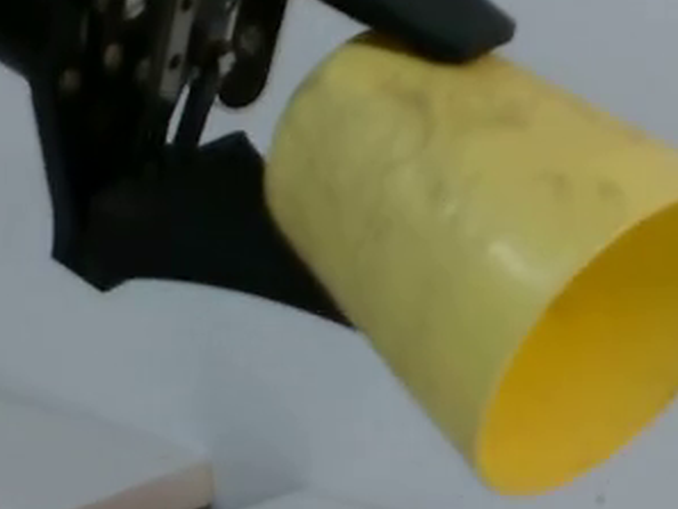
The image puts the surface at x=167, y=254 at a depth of 323 mm.
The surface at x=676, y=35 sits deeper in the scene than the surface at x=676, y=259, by 364 mm.
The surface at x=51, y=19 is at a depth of 301 mm.
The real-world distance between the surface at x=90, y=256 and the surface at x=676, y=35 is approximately 387 mm.
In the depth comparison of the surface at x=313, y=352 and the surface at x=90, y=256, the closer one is the surface at x=90, y=256.
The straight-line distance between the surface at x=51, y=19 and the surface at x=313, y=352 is 521 mm.
